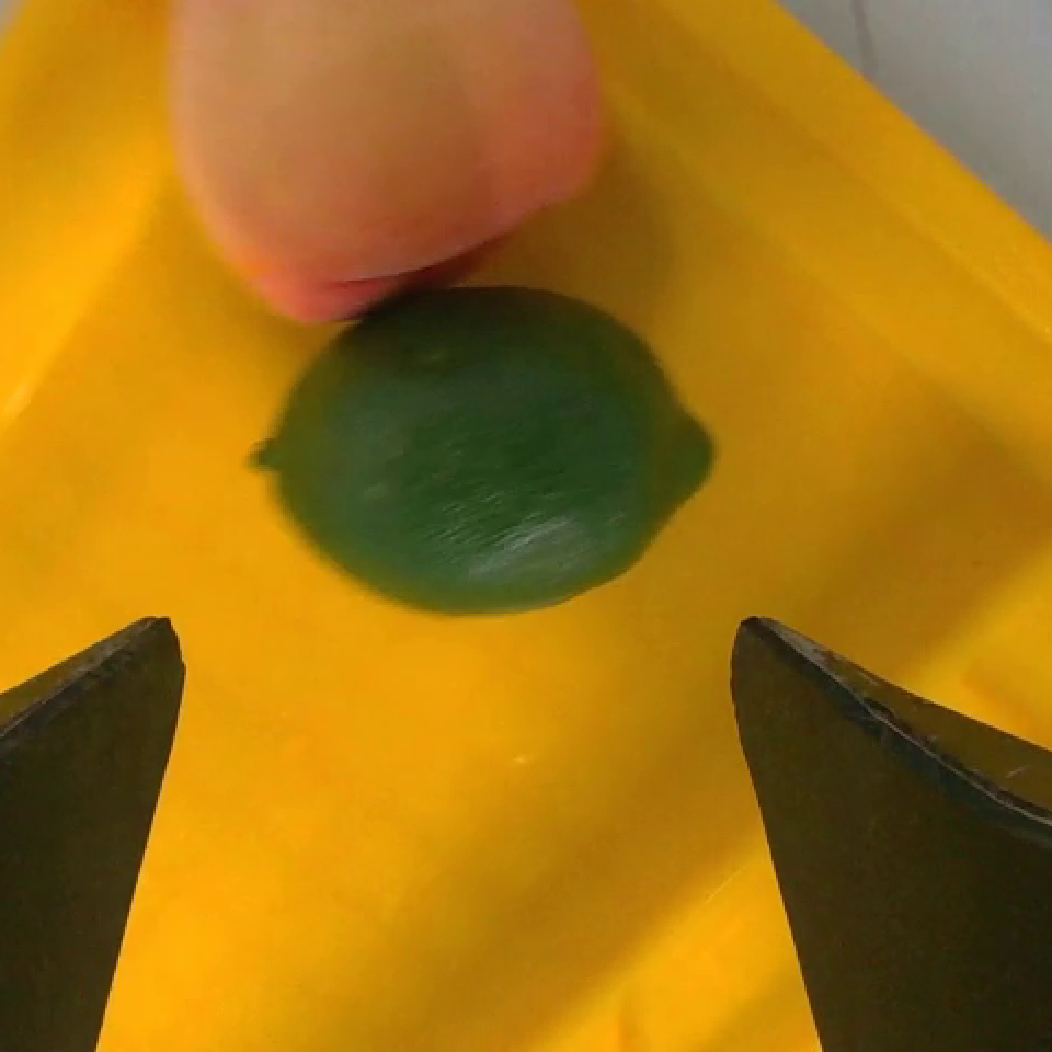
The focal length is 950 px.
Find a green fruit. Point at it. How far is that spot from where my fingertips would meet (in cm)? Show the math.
Where the fingertips would meet: pixel (455, 638), depth ≈ 14.9 cm
Green fruit: pixel (487, 450), depth ≈ 17.0 cm
Ahead = object depth − fingertip depth = 17.0 − 14.9 = 2.1 cm
Right of the fingertips ≈ 0.6 cm
Down from the fingertips ≈ -3.1 cm
Distance = √(ahead² + right² + down²) = √(2.1² + 0.6² + (-3.1)²) = 3.8 cm
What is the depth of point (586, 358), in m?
0.170
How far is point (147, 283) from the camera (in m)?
0.227
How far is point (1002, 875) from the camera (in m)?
0.076
